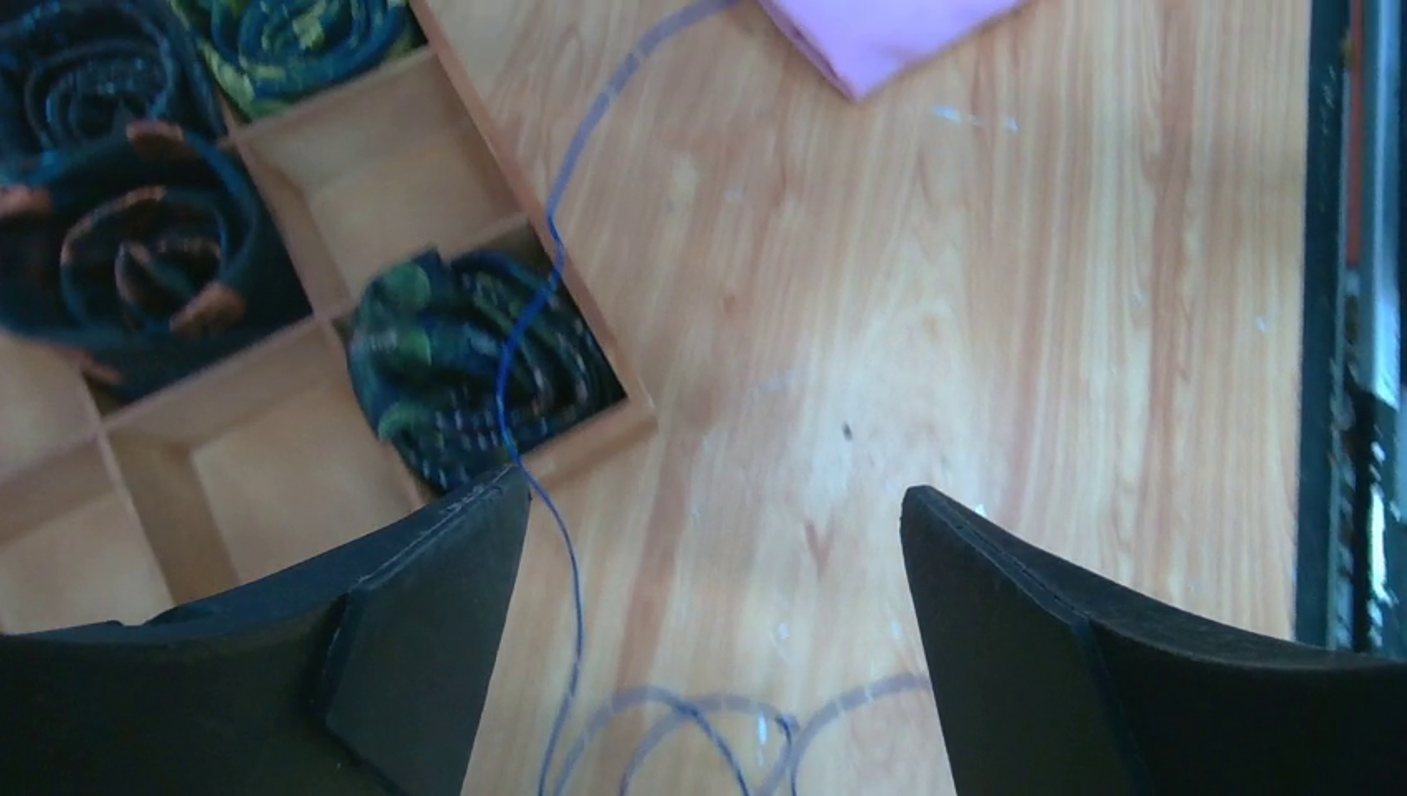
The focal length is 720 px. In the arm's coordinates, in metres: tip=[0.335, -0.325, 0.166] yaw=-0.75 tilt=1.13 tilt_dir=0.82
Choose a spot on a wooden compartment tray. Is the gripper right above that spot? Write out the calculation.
Wooden compartment tray: at (173, 493)
Spot straight below the gripper: (714, 544)
Gap right in the picture ≈ -0.204 m
Gap up in the picture ≈ 0.012 m
Picture right, in the arm's axes = (cos(yaw), sin(yaw)) = (cos(-0.75), sin(-0.75)) = (0.732, -0.682)
Picture up, in the arm's axes = (-sin(yaw), cos(yaw)) = (0.682, 0.732)
Move = gap right * picture right + gap up * picture up = -0.204 * (0.732, -0.682) + 0.012 * (0.682, 0.732) = (-0.141, 0.148) m
Goal = tip + move = (0.335, -0.325) + (-0.141, 0.148) = (0.194, -0.177) m
Length of the move = sqrt((-0.141)^2 + 0.148^2) = 0.204 m
Lined up (within 0.02 m)? 0.204 >= 0.02, so no
